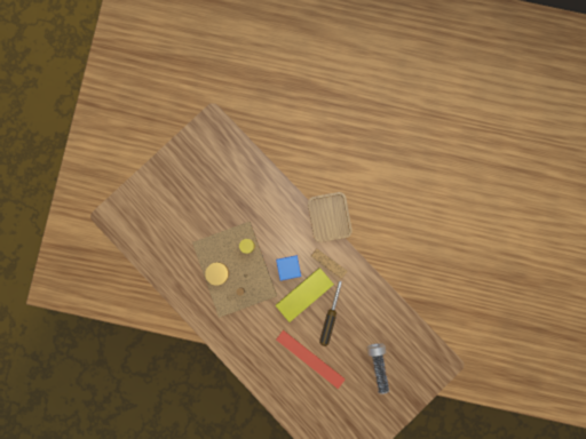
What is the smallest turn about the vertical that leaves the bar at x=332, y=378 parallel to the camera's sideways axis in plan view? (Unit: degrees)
approx. 38 deg
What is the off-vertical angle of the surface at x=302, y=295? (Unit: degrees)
approx. 90 deg
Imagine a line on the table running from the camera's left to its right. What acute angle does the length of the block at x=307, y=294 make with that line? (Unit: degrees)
approx. 40 deg
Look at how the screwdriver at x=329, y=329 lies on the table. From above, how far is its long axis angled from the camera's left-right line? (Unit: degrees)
approx. 75 deg
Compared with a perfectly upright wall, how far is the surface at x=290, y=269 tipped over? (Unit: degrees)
approx. 90 deg
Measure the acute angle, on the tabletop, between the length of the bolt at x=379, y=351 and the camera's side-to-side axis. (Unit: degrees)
approx. 80 deg
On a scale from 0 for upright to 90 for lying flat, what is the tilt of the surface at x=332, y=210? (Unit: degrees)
approx. 90 deg
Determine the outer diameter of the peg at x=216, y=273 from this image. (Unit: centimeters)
approx. 4 centimetres
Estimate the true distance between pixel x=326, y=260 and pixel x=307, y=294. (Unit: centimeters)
approx. 7 centimetres
